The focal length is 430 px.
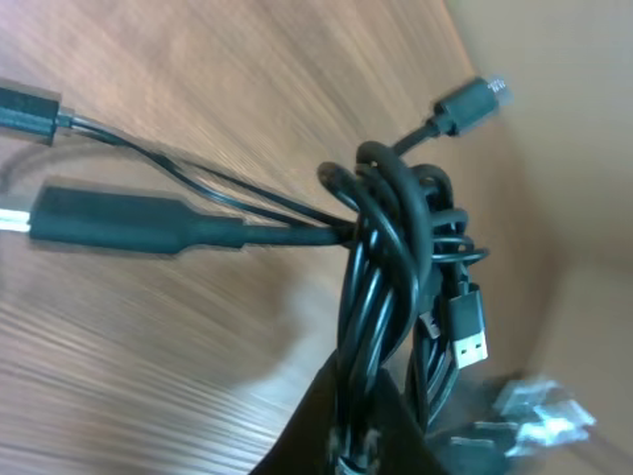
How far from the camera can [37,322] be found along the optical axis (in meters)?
0.28

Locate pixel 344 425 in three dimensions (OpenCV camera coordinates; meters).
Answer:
(0.006, 0.036, 0.082)

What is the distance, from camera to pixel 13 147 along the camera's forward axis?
26.5cm

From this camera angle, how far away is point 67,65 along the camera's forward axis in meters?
0.28

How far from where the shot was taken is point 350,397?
8.3 centimetres

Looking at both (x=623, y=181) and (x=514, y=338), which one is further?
(x=514, y=338)

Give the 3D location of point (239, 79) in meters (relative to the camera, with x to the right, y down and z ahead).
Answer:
(-0.061, -0.127, 0.352)

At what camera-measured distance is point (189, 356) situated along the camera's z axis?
0.35 meters

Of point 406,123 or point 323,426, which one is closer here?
point 323,426

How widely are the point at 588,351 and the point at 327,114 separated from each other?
2.559 feet

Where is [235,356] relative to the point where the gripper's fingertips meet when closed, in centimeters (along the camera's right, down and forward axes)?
(-7.8, 7.0, 28.6)

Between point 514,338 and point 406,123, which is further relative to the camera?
point 514,338

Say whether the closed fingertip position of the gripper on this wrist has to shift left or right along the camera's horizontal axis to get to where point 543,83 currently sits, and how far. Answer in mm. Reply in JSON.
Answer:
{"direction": "right", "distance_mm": 305}

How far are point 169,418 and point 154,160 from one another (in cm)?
20.0

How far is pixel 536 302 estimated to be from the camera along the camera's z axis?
83.2 cm

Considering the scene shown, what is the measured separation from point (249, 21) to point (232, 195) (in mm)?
142

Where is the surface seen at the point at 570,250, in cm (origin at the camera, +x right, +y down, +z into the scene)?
(55.0, 2.7, 87.6)

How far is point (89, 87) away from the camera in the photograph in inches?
11.24

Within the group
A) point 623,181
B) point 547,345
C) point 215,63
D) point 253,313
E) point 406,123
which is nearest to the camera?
point 215,63

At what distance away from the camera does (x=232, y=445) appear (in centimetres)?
39.0

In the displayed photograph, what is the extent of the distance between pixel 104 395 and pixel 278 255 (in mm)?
171

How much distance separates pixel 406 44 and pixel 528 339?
25.17 inches

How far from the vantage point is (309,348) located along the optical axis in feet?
1.43

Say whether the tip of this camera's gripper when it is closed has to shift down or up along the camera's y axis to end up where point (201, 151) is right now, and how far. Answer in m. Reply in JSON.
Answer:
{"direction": "up", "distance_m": 0.100}

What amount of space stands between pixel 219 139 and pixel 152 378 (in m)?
0.19

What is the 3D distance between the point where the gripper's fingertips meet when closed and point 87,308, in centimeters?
26.1

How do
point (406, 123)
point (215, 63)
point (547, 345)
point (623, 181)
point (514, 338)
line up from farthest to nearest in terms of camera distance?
point (547, 345), point (514, 338), point (623, 181), point (406, 123), point (215, 63)
